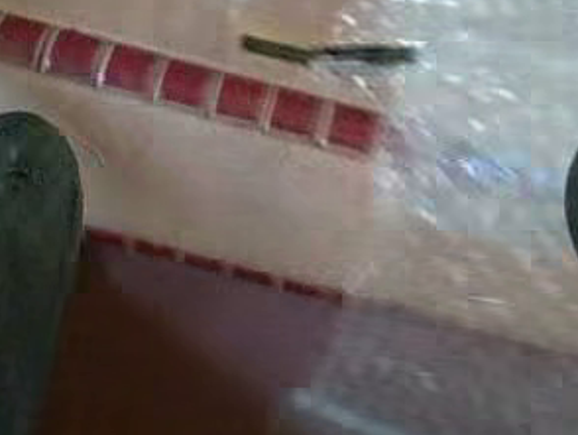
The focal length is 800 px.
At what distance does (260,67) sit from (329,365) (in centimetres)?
13.2

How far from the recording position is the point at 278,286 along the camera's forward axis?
0.318m

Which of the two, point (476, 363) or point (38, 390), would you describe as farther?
point (476, 363)

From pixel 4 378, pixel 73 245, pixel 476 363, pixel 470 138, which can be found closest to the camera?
pixel 4 378

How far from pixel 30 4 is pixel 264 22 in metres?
0.086

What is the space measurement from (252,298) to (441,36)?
142 mm

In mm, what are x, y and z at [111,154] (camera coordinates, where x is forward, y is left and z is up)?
(284, 63, 23)

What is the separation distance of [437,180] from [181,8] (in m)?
0.117

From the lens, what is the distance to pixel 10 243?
7.7cm

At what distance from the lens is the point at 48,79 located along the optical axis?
267mm

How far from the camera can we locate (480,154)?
0.260 m

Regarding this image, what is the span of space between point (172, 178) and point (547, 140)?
0.129 m

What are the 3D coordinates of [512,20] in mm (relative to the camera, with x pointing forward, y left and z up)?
(296, -84, 74)

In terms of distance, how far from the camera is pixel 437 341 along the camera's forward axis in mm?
312

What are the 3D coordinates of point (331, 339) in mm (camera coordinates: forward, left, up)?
(329, -17, -48)

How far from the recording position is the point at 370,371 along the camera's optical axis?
34.0 centimetres

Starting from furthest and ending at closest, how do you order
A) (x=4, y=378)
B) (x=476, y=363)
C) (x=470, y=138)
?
(x=476, y=363) > (x=470, y=138) > (x=4, y=378)

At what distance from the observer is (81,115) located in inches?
10.81

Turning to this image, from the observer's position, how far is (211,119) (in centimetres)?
27.0

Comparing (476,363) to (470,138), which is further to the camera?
(476,363)

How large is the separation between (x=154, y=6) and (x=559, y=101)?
15.0 centimetres

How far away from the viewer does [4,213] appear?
0.077 m
